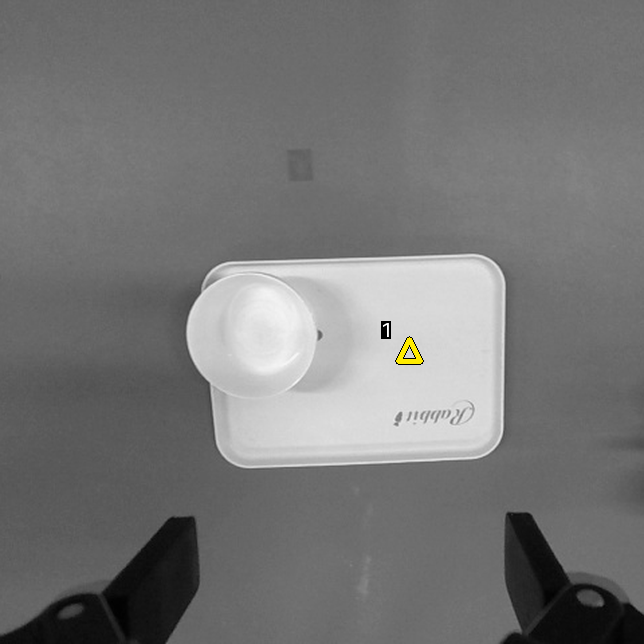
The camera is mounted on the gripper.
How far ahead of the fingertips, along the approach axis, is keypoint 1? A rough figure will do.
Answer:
39 centimeters
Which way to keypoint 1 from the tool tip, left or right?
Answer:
Right
